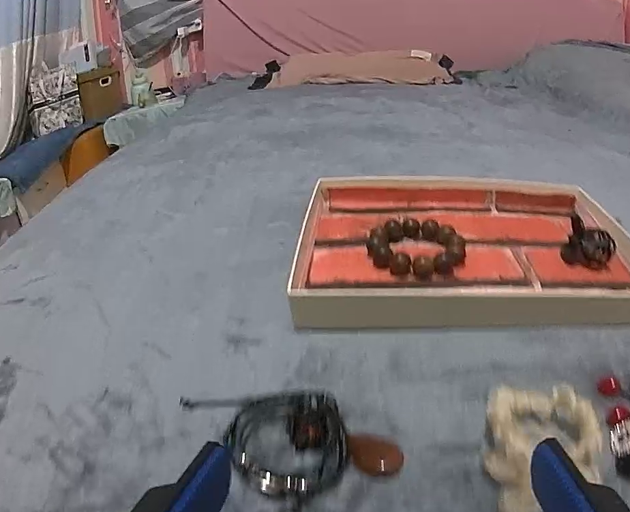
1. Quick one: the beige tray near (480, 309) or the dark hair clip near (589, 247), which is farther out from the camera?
dark hair clip
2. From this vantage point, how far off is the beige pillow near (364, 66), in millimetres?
1572
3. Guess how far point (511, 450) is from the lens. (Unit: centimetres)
17.4
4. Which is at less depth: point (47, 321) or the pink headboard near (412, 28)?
point (47, 321)
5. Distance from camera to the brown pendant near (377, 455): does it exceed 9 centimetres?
Yes.
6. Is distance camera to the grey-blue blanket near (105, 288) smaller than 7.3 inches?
No.
